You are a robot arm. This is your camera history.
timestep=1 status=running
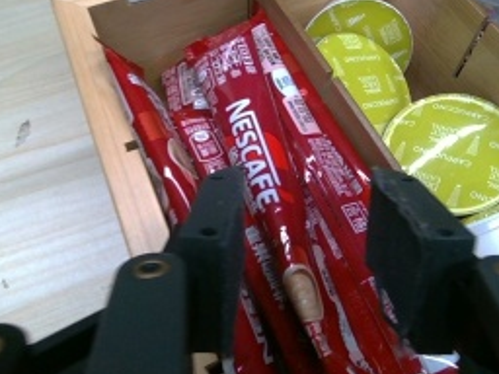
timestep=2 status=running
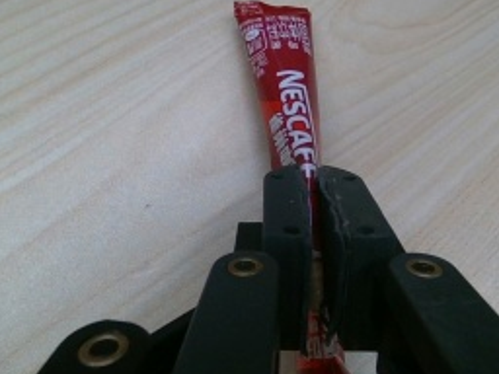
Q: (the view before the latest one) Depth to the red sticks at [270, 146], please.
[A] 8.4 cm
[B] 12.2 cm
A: B
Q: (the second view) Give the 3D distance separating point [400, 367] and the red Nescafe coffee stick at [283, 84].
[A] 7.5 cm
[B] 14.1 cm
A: A
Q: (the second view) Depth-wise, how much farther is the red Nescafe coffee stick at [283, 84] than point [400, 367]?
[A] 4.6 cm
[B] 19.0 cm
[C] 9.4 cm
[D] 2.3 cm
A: A
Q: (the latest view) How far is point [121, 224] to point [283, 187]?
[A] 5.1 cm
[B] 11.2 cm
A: A
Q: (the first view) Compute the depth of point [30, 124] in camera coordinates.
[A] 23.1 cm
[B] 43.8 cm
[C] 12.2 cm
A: A
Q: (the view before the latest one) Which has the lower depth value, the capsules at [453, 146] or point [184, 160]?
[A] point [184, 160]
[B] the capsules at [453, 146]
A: A
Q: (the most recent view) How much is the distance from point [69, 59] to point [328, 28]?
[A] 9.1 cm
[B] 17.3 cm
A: A
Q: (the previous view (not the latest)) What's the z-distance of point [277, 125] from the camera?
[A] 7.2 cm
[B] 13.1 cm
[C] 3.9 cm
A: B
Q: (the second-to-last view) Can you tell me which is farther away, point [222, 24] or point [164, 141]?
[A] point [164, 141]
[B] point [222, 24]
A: B
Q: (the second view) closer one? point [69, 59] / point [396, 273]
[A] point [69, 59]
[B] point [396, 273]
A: B
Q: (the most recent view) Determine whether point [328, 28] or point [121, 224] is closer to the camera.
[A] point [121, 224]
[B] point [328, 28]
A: A
